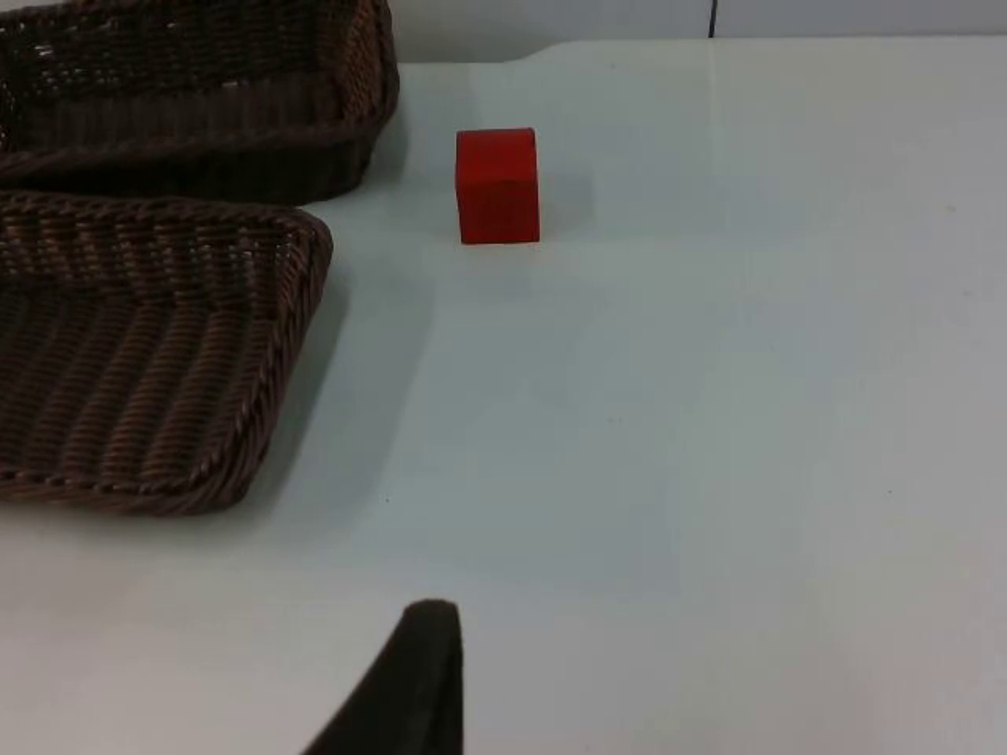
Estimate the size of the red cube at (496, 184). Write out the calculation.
Physical size: about 6.7 cm
Endpoints: (495, 130), (498, 243)
Size in the image = sqrt((498 - 495)^2 + (243 - 130)^2) = 113 px
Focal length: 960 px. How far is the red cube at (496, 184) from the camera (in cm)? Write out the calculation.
Distance from the camera = focal length * physical size / size in the image = 960 * 6.7 / 113 = 56.9 cm
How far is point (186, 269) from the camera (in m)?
0.541
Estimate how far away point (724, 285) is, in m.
0.558
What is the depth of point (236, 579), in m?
0.451
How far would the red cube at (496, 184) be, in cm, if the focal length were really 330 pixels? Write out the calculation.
Distance from the camera = focal length * physical size / size in the image = 330 * 6.7 / 113 = 19.6 cm
